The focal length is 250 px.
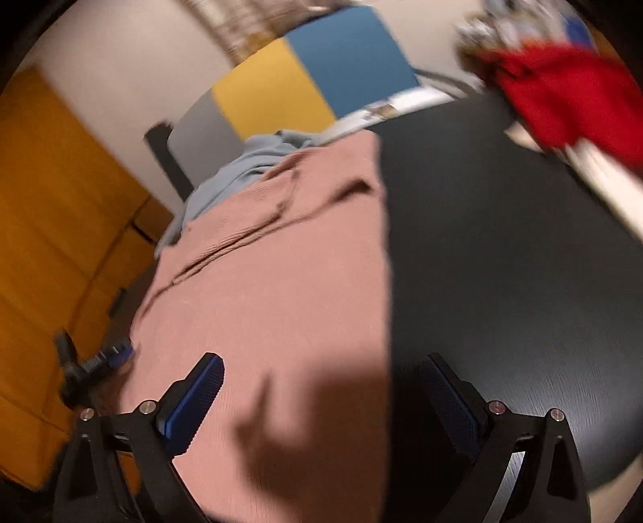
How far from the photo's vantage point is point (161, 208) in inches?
53.61

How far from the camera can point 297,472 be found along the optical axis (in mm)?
123

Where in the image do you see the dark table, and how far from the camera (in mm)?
(523,262), 130 mm

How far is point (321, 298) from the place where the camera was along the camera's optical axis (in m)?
0.20

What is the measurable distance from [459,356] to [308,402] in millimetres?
101

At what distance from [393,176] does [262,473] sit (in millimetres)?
309

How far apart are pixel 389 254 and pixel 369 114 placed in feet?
2.08

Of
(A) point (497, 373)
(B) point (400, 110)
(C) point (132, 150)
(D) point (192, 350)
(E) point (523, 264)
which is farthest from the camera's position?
(C) point (132, 150)

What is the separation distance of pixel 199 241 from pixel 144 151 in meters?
1.41

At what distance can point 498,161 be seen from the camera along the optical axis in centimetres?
18.6

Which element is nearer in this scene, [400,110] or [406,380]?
[406,380]

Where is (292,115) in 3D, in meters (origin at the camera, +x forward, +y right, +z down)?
(0.807, -0.110, -0.651)

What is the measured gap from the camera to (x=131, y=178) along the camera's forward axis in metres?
1.17

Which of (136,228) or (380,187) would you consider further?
(136,228)

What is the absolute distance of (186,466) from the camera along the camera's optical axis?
0.16 m

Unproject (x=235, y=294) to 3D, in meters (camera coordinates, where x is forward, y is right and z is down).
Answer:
(0.257, -0.092, 0.013)

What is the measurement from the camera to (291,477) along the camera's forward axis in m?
0.12

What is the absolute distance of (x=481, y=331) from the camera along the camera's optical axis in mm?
126
